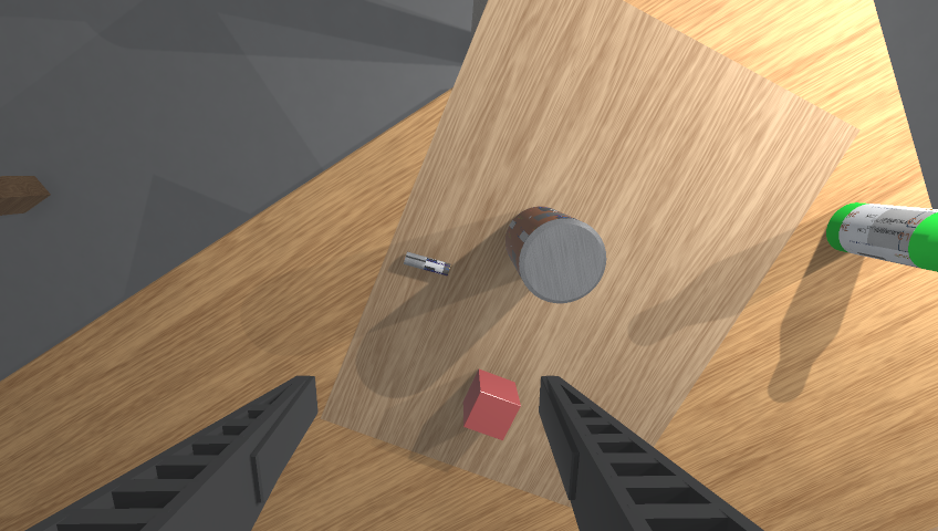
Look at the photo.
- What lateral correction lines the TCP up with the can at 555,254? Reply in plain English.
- Laterally, the can at 555,254 lies away from the gripper tips by 3.6 inches right.
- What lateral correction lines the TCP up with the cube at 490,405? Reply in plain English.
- Laterally, the cube at 490,405 lies away from the gripper tips by 1.7 inches right.
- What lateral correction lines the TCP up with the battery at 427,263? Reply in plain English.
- Laterally, the battery at 427,263 lies away from the gripper tips by 0.9 inches left.
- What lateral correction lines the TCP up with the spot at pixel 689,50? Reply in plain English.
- Laterally, the spot at pixel 689,50 lies away from the gripper tips by 9.5 inches right.
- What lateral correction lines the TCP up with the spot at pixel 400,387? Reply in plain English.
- Laterally, the spot at pixel 400,387 lies away from the gripper tips by 2.4 inches left.
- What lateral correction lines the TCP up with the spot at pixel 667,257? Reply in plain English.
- Laterally, the spot at pixel 667,257 lies away from the gripper tips by 9.7 inches right.
